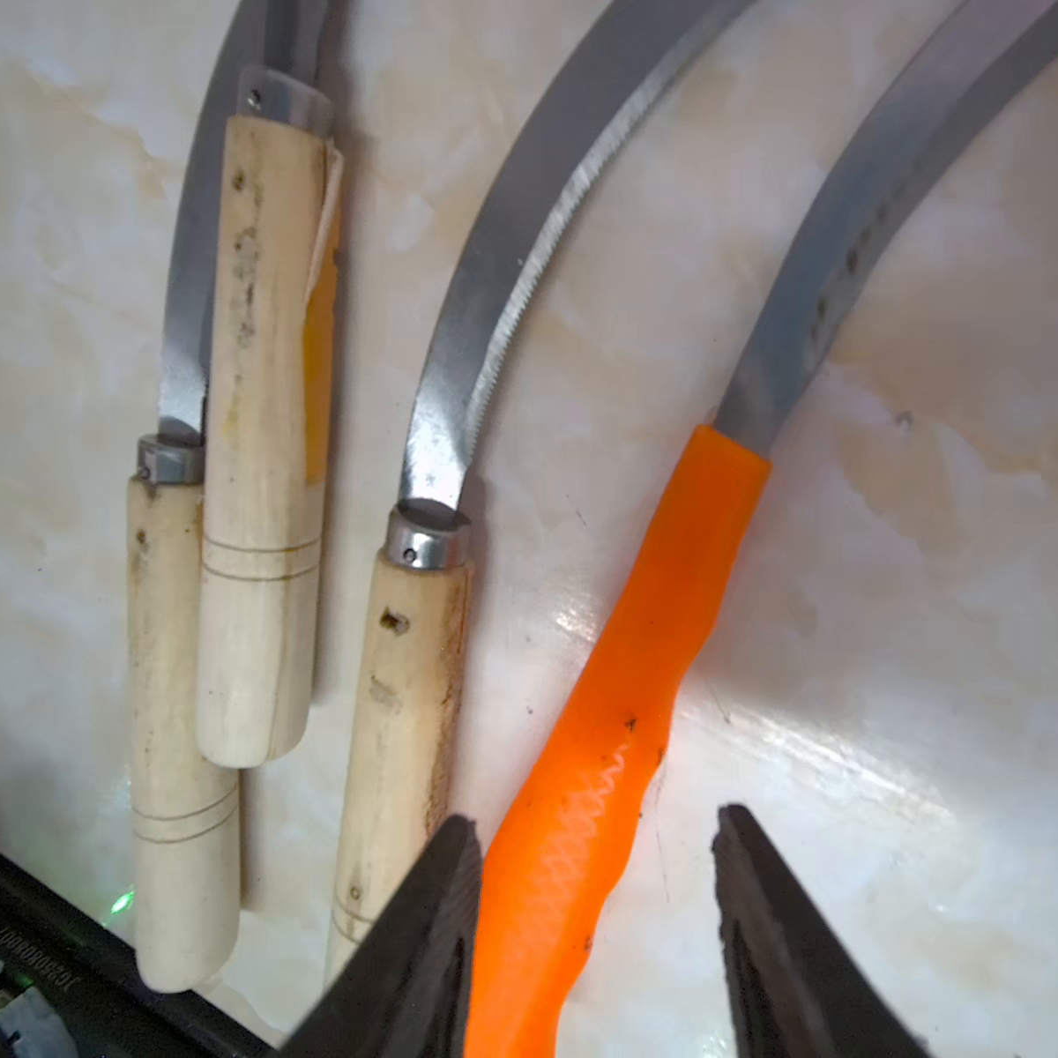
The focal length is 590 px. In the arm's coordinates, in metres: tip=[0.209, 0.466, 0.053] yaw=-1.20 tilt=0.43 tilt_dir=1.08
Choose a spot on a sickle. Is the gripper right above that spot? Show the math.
Sickle: at (632, 697)
Going straight down, the gripper lands at: (637, 771)
Error right in the picture: about -0.002 m
Error up in the picture: about 0.014 m
Picture right, in the arm's axes = (cos(yaw), sin(yaw)) = (cos(-1.20), sin(-1.20)) = (0.362, -0.932)
Picture up, in the arm's axes = (-sin(yaw), cos(yaw)) = (0.932, 0.362)
Move = error right * picture right + error up * picture up = -0.002 * (0.362, -0.932) + 0.014 * (0.932, 0.362) = (0.012, 0.007) m
Target = tip + move = (0.209, 0.466) + (0.012, 0.007) = (0.221, 0.473) m
Length of the move = sqrt(0.012^2 + 0.007^2) = 0.014 m
Lined up (within 0.02 m)? 0.014 < 0.02, so yes
